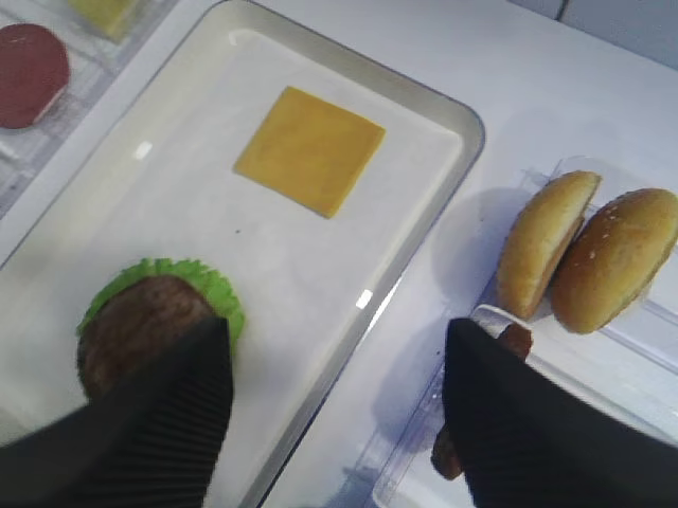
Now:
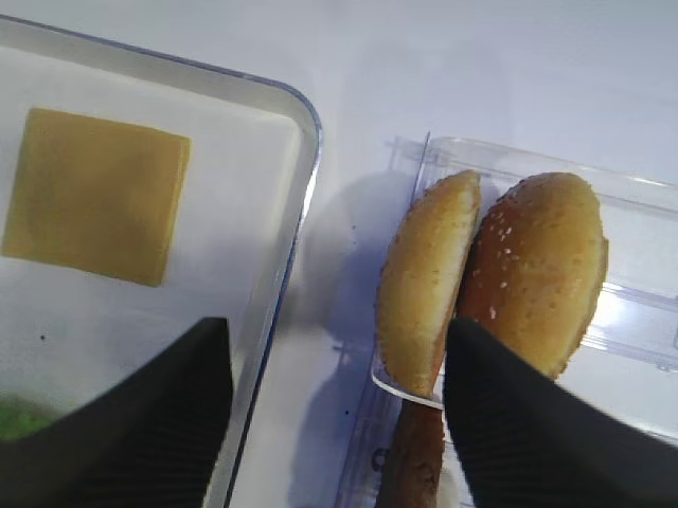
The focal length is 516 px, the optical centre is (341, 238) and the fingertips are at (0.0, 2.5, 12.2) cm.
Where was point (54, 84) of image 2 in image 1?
[307, 76]
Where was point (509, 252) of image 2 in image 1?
[613, 218]
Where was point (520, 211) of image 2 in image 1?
[625, 198]
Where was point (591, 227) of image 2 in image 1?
[674, 209]
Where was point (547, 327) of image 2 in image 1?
[633, 261]
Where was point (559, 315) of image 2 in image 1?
[643, 255]
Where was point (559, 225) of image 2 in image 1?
[654, 203]
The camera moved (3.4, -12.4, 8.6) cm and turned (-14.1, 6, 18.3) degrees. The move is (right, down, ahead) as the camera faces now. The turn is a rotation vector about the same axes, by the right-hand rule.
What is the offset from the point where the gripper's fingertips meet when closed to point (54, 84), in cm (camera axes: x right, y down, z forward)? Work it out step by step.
In image 1: (307, 76)
Lens distortion: small
With the camera's turn undone = (307, 76) rotated by (14.1, -6, -18.3) degrees = (167, -49)
Disparity in y = -49 − 84 = -133 px
Pixels from centre = -49 − 238 = -287 px
Depth = (focal length × move down − pixels from centre × move ahead) / disparity = (516 × (-12.4) − (-287) × 8.6) / (-133) = (-6398.4 − (-2468.2)) / (-133) = -3930.2 / (-133) = 29.6 cm
Right of the camera ≈ -16.4 cm
Down from the camera ≈ -8.7 cm
From the fingertips = (right, down, depth) − fingertips = (-16.4, -8.7, 29.6) − (0.0, 2.5, 12.2) = (-16.4, -11.2, 17.4) cm
If I closed now, would that point be between the fingertips? no
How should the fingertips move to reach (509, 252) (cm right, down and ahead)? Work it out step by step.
In image 1: (613, 218)
Lens distortion: small
With the camera's turn undone = (613, 218) rotated by (14.1, -6, -18.3) degrees = (522, 14)
Disparity in y = 14 − 252 = -238 px
Pixels from centre = 14 − 238 = -224 px
Depth = (focal length × move down − pixels from centre × move ahead) / disparity = (516 × (-12.4) − (-224) × 8.6) / (-238) = (-6398.4 − (-1926.4)) / (-238) = -4472 / (-238) = 18.8 cm
Right of the camera = (x − centre x) × depth / focal length = (509 − 341) × 18.8 / 516 = 6.1 cm
Down from the camera = (y − centre y) × depth / focal length = (252 − 238) × 18.8 / 516 = 0.5 cm
From the fingertips = (right, down, depth) − fingertips = (6.1, 0.5, 18.8) − (0.0, 2.5, 12.2) = (6.1, -2.0, 6.6) cm
If I closed now, would that point be between the fingertips? no
